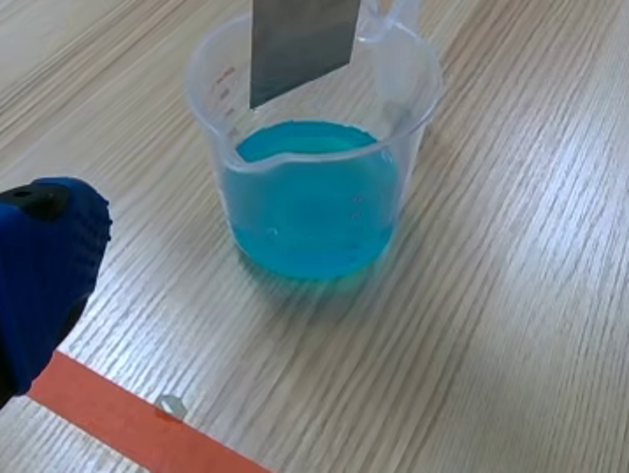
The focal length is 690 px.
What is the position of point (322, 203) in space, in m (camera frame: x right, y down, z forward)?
(0.003, -0.013, 0.254)

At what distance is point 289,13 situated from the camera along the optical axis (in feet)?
0.808

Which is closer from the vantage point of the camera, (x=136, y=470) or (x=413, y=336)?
(x=136, y=470)

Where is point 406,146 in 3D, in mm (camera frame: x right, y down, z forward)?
(34, -33, 252)

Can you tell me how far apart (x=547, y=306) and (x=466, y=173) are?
0.080 metres

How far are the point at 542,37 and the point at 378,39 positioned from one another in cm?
17.2

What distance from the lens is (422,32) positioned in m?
0.409

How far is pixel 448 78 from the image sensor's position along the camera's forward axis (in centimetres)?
38.2

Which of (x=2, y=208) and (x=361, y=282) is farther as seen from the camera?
(x=361, y=282)

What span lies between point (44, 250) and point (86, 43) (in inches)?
13.46

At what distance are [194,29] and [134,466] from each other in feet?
0.867

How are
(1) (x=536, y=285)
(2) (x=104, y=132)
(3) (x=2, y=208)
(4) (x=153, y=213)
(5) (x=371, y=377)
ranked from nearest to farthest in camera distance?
(3) (x=2, y=208), (5) (x=371, y=377), (1) (x=536, y=285), (4) (x=153, y=213), (2) (x=104, y=132)

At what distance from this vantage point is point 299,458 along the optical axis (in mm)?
250

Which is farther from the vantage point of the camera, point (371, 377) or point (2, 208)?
point (371, 377)

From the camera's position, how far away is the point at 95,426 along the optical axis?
0.258 metres

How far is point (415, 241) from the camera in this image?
1.016ft

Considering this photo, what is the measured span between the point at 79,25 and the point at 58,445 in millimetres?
266

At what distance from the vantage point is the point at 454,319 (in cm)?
28.5

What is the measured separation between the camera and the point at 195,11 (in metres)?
0.426

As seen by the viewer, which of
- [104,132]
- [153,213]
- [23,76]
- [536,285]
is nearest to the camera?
[536,285]

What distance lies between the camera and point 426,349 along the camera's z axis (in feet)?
0.908

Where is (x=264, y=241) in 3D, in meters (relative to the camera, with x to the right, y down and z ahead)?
(-0.020, 0.002, 0.278)

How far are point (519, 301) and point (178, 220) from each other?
0.154m
